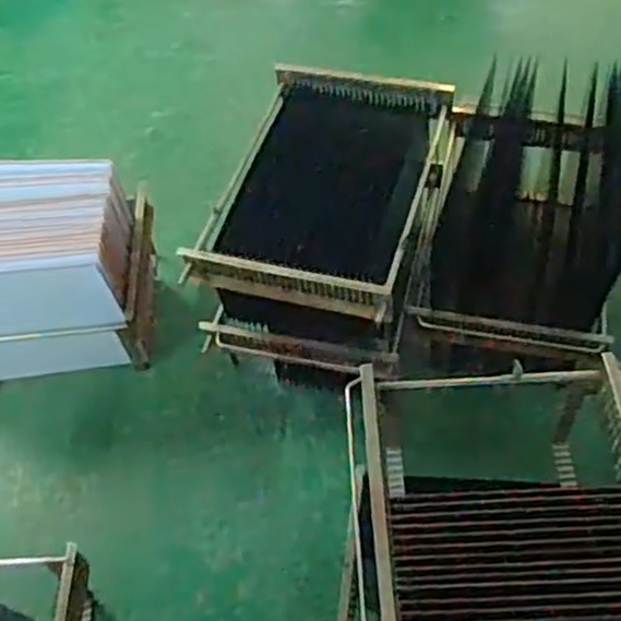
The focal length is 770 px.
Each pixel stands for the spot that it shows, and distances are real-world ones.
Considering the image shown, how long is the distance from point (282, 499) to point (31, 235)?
2.540ft

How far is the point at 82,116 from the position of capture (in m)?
2.413

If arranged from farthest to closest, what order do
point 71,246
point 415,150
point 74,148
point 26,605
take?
point 74,148 > point 415,150 > point 71,246 > point 26,605

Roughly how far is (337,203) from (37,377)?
0.881 metres

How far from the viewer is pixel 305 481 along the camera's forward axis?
169.4 centimetres

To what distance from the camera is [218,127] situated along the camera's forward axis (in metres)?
2.415

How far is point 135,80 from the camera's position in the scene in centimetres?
248.1

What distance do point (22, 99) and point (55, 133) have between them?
0.536ft

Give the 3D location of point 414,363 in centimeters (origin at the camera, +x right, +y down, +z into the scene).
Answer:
(23.0, 11.7, 169.4)

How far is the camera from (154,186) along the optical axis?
2307 millimetres

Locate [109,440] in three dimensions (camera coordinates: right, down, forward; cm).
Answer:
(-47.3, 30.6, 185.5)

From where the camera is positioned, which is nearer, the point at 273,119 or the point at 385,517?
the point at 385,517

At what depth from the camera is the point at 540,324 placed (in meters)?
1.635

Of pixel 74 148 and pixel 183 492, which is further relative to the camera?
pixel 74 148

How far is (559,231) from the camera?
64.50 inches

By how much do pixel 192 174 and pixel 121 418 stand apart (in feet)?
2.672

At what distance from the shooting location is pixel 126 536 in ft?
5.569

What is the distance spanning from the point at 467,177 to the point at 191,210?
34.90 inches

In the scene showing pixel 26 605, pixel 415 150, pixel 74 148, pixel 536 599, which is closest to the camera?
pixel 536 599

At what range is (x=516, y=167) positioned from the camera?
169.2cm

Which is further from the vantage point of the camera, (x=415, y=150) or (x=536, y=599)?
(x=415, y=150)

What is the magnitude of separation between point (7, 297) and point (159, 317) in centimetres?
43.9

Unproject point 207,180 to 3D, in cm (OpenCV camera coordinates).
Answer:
(-30.9, -39.4, 232.7)
